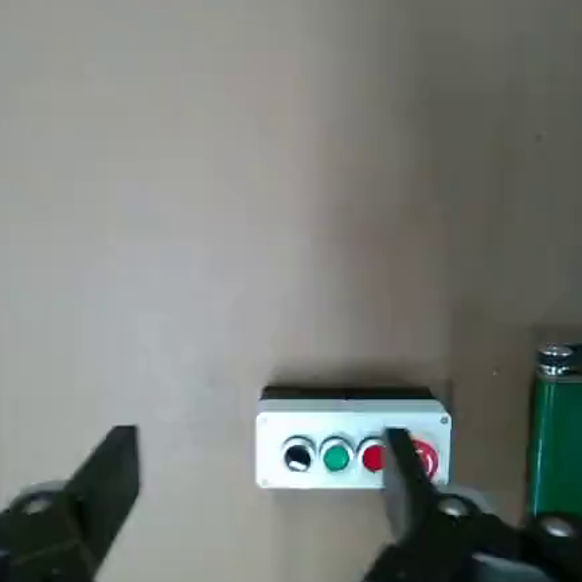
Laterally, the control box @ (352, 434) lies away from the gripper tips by 5.7 centimetres to the right.
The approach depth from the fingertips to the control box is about 28.7 centimetres.
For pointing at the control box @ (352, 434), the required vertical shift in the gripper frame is down.
